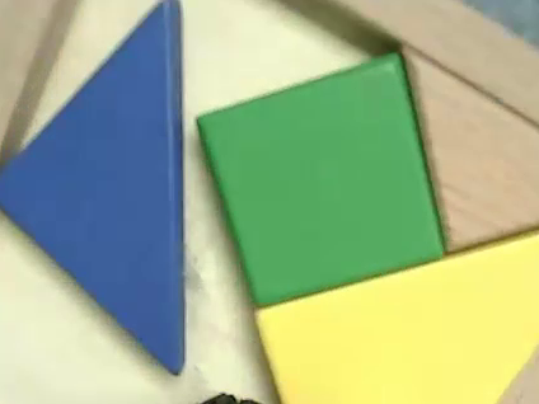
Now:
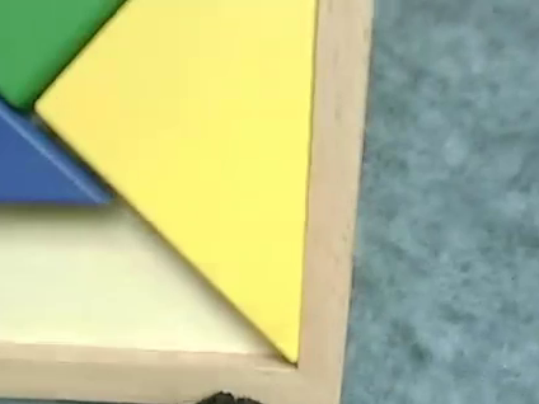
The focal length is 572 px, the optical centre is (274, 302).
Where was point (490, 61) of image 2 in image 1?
out of view
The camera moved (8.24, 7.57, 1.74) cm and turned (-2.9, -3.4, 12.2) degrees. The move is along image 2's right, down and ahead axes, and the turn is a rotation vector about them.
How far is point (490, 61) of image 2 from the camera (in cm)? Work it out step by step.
Match in image 1: out of view, so can't triangulate
Depth by eye ~ 10.6 cm
